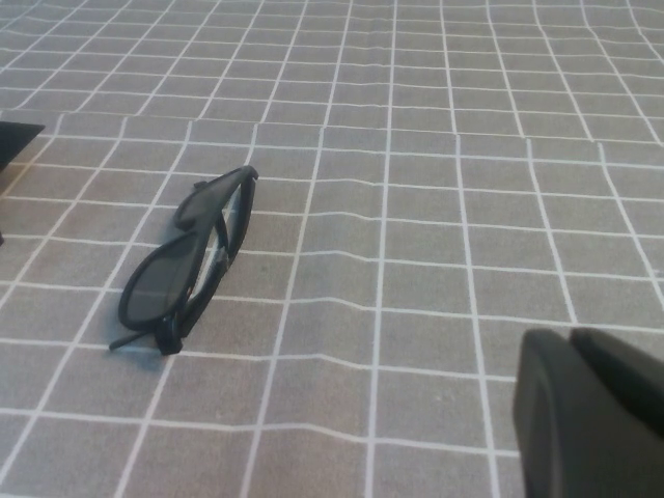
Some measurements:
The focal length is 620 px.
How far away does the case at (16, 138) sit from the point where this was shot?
16.5in
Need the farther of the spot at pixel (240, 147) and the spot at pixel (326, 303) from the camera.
the spot at pixel (240, 147)
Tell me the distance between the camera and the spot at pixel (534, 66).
22.9in
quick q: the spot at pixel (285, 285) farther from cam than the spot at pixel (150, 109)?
no
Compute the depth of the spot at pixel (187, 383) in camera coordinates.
11.3in
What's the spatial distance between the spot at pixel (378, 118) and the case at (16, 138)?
10.3in
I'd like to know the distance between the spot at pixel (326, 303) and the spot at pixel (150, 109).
10.3in
